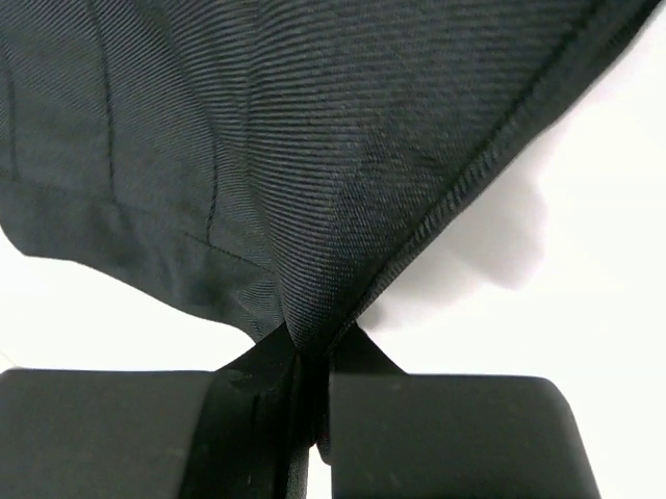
I want the one farther from the camera, the spot at pixel <65, 349> or the spot at pixel <546, 121>.
(A) the spot at pixel <65, 349> (B) the spot at pixel <546, 121>
(A) the spot at pixel <65, 349>
If I'm looking through this camera, how far away is the spot at pixel <644, 25>?
(A) 0.084 m (B) 0.119 m
(A) 0.084 m
What's the depth of the spot at pixel <265, 92> in this frame?
(A) 0.108 m (B) 0.064 m
(A) 0.108 m
What distance is the spot at pixel <253, 31> from the camera at?
(A) 0.069 m (B) 0.241 m (C) 0.105 m (D) 0.159 m
(C) 0.105 m
Estimate the distance from the camera to the spot at pixel <496, 317>.
(A) 0.130 m (B) 0.265 m
(A) 0.130 m
